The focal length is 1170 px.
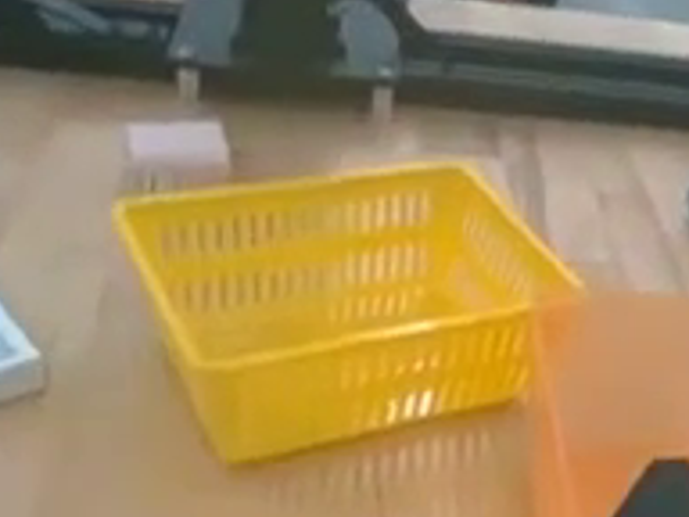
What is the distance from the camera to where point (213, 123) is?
24.04 inches

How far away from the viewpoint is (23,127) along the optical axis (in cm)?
65.1

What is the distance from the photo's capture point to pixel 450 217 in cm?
52.6

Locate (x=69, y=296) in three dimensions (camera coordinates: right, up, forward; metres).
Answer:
(-0.110, -0.017, 0.525)

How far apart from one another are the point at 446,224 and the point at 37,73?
0.286 meters

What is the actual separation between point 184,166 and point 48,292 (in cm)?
9.8

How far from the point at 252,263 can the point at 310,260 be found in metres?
0.025

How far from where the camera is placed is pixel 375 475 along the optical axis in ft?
1.432

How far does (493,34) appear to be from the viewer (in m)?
0.815

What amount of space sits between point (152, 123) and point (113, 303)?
0.382ft

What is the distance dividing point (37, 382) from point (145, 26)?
30.7 centimetres

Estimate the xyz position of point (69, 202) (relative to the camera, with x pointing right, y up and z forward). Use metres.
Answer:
(-0.122, 0.024, 0.589)

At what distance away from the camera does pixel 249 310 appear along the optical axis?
1.667ft

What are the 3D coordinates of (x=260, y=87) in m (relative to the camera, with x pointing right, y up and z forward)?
(-0.043, 0.096, 0.703)

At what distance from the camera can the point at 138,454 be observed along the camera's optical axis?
0.442 m

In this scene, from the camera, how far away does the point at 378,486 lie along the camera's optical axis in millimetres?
431

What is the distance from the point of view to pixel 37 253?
55.1 cm

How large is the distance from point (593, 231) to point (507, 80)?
0.153 m
